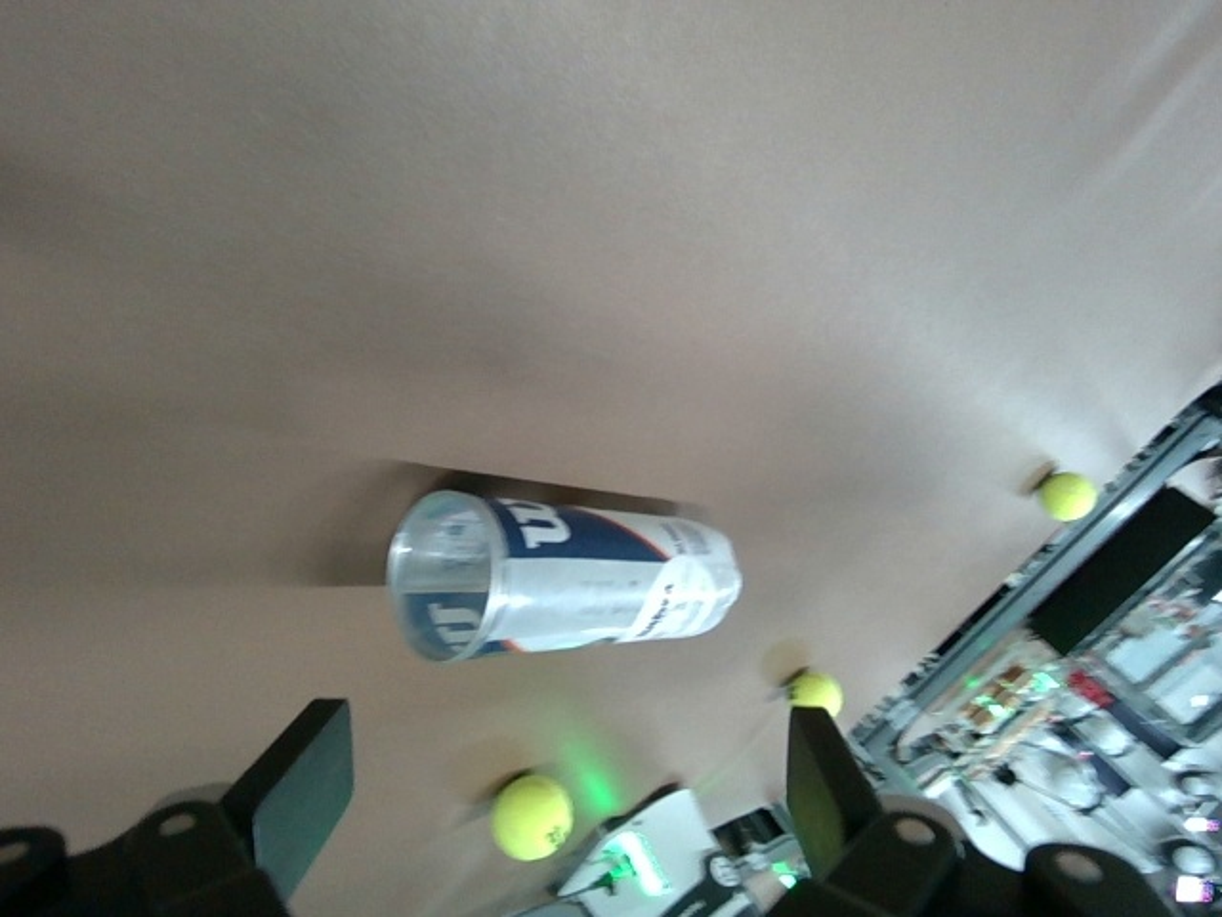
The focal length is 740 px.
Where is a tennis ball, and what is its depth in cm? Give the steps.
Pixel: (531, 810)
Endpoints: (491, 817), (571, 817)
Size in the image = 571 - 491 = 80 px
Real size ≈ 6.8 cm
Depth = focal length · real size / size in the image = 740 · 6.8 / 80 = 62.9 cm
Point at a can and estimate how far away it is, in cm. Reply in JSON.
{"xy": [499, 574], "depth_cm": 31.2}
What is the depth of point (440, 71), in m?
0.226
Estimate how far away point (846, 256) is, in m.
0.411
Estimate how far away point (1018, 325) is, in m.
0.618
